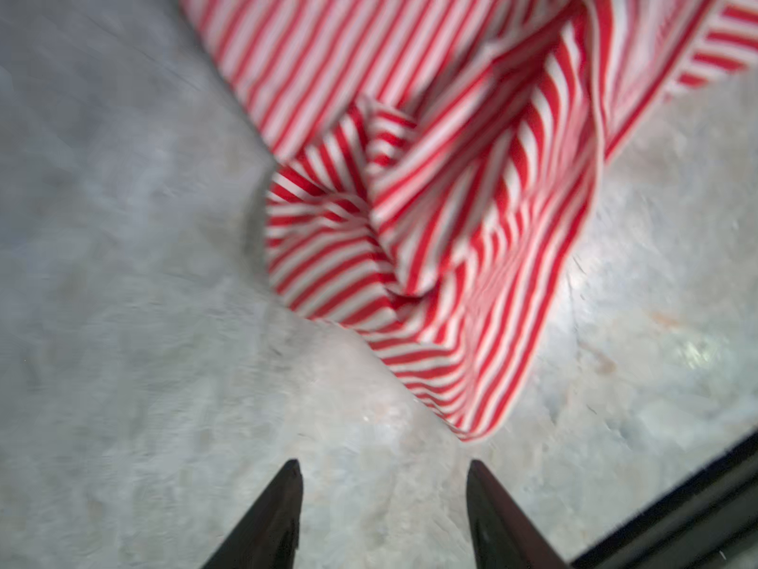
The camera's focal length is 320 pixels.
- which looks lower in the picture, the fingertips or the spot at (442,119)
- the fingertips
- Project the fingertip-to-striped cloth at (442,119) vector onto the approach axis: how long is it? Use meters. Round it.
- 0.12 m
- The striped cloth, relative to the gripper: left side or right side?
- right
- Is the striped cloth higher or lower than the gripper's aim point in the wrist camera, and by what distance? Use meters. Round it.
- up by 0.09 m
